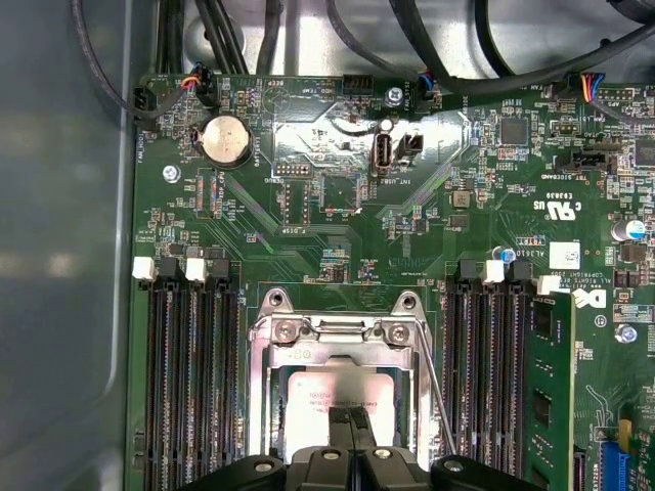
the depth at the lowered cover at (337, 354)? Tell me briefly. Its depth is about 164 mm.
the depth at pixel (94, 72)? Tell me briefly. Its depth is about 139 mm.
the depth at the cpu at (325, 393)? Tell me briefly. Its depth is about 162 mm.
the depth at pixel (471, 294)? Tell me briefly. Its depth is about 166 mm.
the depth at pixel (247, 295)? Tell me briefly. Its depth is about 171 mm.
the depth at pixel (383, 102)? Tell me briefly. Its depth is about 173 mm.
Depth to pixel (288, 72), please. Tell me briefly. It's about 189 mm away.
